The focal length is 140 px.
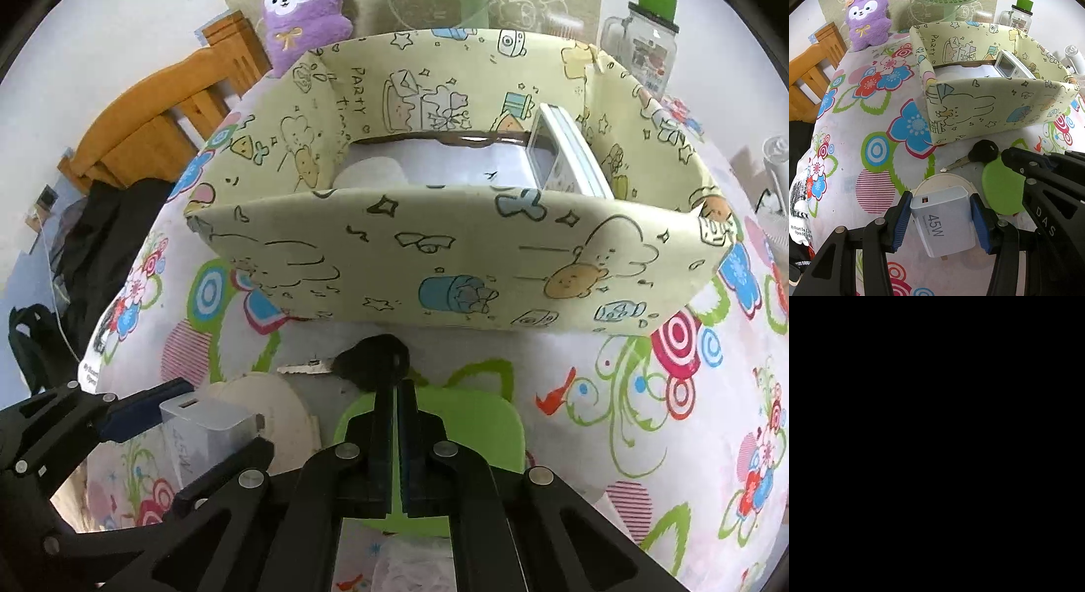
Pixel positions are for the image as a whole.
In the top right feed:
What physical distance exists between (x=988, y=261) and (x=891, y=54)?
0.439 meters

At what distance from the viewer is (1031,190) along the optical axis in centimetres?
6.4

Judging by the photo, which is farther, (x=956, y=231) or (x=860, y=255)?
(x=860, y=255)

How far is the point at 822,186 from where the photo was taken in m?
0.160

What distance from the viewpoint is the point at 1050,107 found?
125 mm

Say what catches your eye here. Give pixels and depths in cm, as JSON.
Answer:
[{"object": "cream round disc", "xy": [939, 180], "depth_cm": 15.3}, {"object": "cartoon-printed pale yellow open box", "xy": [995, 109], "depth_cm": 11.9}, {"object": "black-headed metal key", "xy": [981, 152], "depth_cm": 16.7}, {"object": "white remote", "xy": [1009, 65], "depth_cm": 18.7}]

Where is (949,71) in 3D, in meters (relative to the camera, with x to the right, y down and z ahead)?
(0.021, -0.134, 0.219)

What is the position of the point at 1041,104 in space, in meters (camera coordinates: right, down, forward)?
(0.116, -0.051, 0.119)

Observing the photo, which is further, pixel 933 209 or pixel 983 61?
pixel 983 61

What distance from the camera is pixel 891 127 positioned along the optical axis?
0.190 metres

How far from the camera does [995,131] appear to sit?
0.166m

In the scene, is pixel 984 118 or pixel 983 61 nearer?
pixel 984 118

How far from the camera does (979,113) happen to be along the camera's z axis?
0.401ft

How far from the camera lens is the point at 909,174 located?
16.4cm

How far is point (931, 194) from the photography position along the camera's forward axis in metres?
0.112

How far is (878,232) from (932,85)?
9.6 cm

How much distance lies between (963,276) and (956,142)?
17.3cm

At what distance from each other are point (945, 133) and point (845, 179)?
151mm
